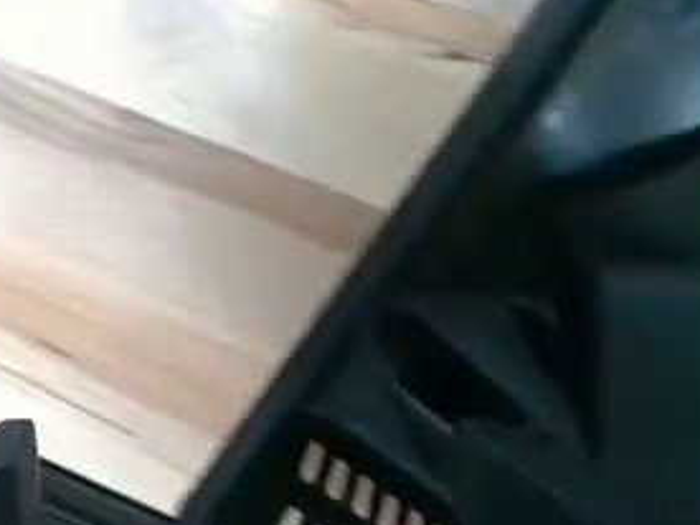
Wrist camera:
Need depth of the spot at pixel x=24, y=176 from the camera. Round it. 19 centimeters.
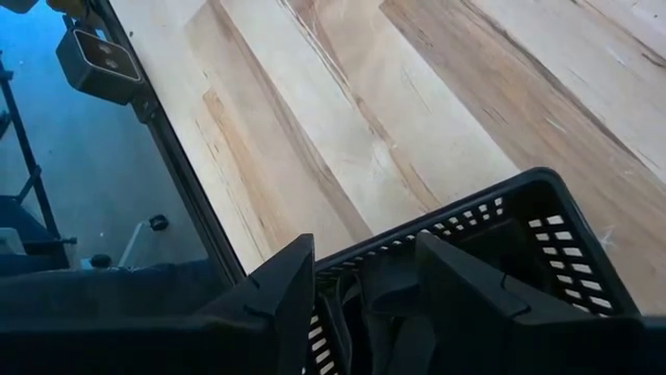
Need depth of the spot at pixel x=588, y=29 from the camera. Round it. 17 centimeters.
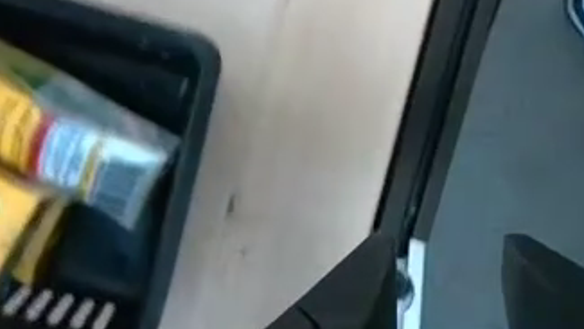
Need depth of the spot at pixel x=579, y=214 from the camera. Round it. 105 centimeters.
